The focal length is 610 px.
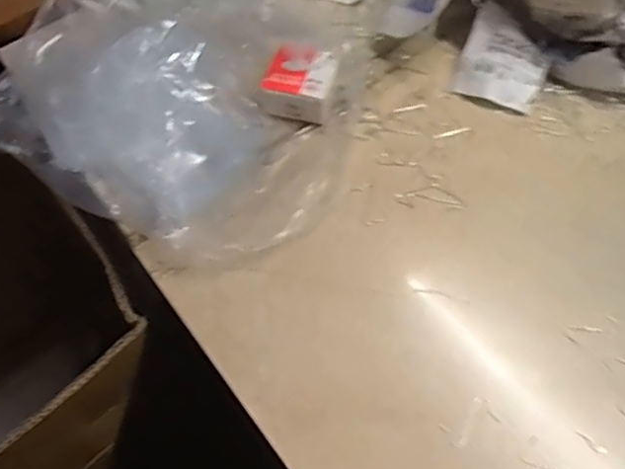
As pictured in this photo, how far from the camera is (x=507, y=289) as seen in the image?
1.373ft

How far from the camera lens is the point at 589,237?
43.8cm

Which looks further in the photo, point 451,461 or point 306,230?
point 306,230

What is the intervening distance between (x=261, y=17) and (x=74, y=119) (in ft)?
0.534

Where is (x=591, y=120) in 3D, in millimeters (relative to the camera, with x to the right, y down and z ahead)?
(219, -89, 486)

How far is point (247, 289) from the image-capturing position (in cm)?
42.1

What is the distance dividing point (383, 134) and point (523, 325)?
0.178 metres

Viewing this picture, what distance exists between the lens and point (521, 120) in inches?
19.27

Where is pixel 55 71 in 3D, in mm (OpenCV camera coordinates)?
(-215, -136, 501)

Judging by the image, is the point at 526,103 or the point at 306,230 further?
the point at 526,103

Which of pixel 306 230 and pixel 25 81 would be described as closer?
pixel 306 230

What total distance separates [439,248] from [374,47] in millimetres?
206

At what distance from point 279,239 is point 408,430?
0.153 m

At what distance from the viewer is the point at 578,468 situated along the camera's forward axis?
36.1 centimetres

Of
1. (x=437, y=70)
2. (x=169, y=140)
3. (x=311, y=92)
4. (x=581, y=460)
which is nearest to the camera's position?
(x=581, y=460)

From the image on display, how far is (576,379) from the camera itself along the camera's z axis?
38.7 centimetres

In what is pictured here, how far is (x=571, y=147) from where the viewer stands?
0.477 meters

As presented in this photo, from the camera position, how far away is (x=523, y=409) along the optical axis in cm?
37.8

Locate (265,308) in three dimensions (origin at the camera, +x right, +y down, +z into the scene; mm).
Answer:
(-32, 50, 416)

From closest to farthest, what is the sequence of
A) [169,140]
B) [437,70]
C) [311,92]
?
[169,140]
[311,92]
[437,70]

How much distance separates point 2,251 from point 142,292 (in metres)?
0.200

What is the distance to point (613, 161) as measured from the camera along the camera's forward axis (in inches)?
18.48

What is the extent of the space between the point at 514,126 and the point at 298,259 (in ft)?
0.677
